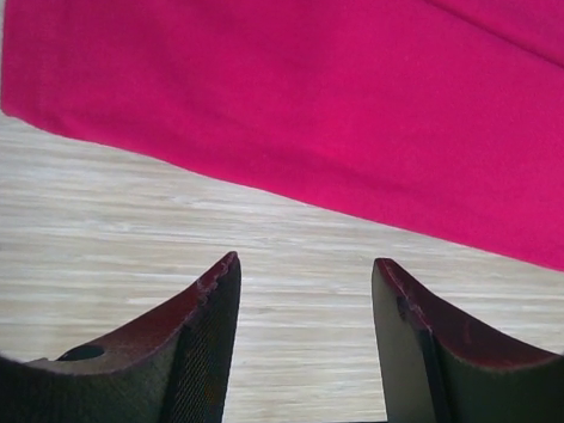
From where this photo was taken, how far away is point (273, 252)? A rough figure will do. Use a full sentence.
The picture puts point (273, 252) at a depth of 11in.
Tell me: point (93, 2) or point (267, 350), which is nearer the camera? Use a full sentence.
Looking at point (93, 2) and point (267, 350), what sits nearer the lens is point (93, 2).
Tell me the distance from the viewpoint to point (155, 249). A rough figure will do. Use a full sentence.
The camera depth at point (155, 249) is 11in.
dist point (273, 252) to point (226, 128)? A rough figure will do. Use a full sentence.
A string stretched from point (273, 252) to point (226, 128) would measure 3in.
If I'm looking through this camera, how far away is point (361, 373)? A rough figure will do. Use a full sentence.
Relative to the camera, point (361, 373) sits at a depth of 13in.
